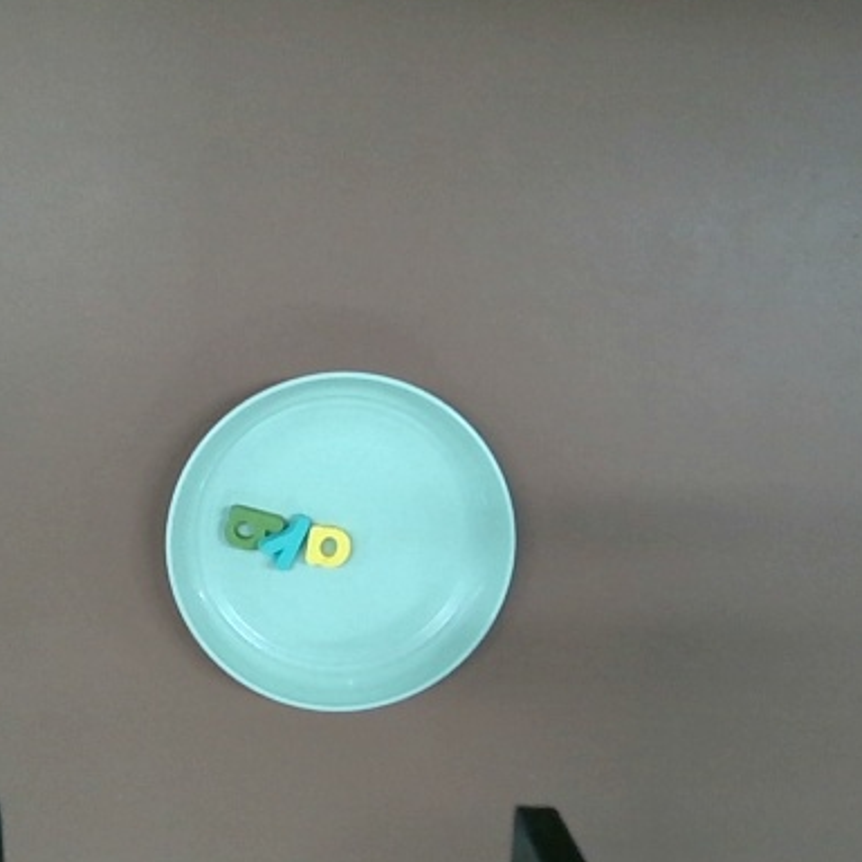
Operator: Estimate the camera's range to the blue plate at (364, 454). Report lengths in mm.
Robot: 503 mm
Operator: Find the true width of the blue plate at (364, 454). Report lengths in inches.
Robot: 7.8 in
